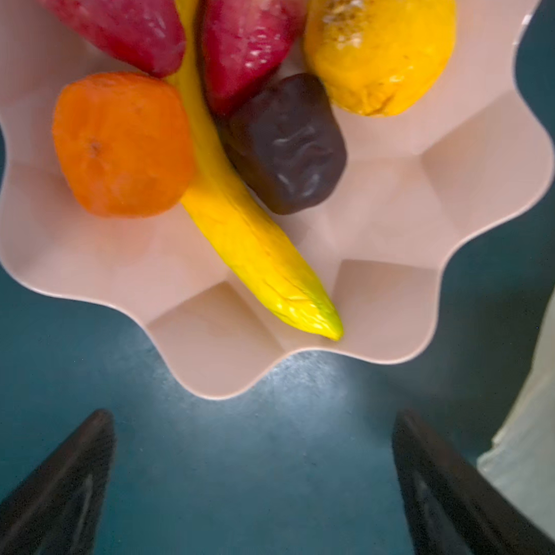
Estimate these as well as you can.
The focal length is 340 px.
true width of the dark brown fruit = 51 millimetres
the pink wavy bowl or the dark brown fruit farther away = the pink wavy bowl
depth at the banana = 163 millimetres
